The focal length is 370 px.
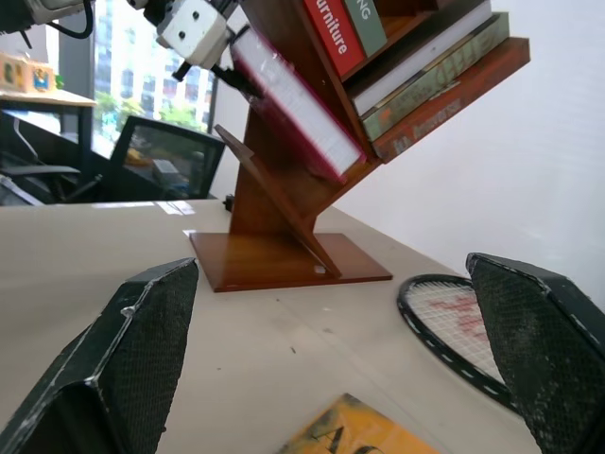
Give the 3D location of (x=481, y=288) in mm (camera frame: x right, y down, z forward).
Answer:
(47, 16, 95)

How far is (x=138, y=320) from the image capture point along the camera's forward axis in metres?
0.068

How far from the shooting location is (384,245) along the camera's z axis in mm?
736

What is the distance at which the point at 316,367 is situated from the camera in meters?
0.377

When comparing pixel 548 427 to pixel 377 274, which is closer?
pixel 548 427

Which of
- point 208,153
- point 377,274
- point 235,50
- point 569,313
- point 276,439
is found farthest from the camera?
point 208,153

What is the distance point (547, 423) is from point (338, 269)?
0.508 m

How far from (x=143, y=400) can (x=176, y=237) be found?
54.7 cm

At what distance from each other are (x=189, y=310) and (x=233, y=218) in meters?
0.517

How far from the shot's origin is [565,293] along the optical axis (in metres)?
0.070

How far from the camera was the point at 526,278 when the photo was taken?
3.00 inches

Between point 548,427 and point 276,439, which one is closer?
point 548,427

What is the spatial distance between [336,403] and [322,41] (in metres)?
0.359

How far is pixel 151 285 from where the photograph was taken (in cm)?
7.5

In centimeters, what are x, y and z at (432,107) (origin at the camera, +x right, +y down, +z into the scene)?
(17.1, -15.0, 46.8)

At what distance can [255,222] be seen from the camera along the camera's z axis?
2.049ft

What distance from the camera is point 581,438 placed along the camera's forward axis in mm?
63

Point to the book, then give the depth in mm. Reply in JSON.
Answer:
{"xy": [298, 98], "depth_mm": 391}
